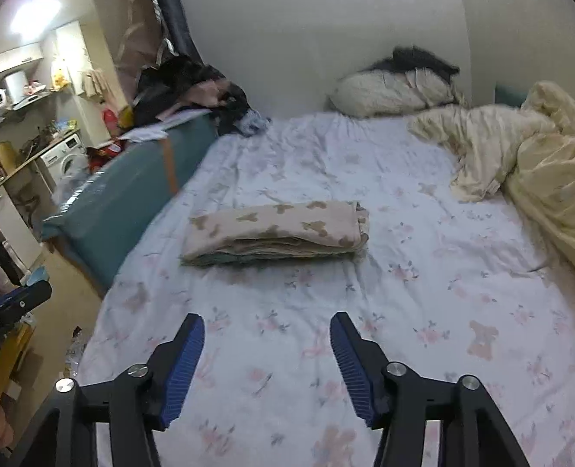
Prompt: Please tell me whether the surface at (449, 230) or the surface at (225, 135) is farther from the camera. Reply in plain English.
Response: The surface at (225, 135) sits farther back.

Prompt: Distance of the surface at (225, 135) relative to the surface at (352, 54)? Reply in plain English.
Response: They're about 766 mm apart.

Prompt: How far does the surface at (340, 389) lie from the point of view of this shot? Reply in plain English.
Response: Somewhere near 281 mm.

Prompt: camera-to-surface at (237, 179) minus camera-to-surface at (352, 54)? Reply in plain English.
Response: Roughly -316 mm.

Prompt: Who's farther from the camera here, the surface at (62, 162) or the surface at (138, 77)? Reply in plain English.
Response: The surface at (62, 162).

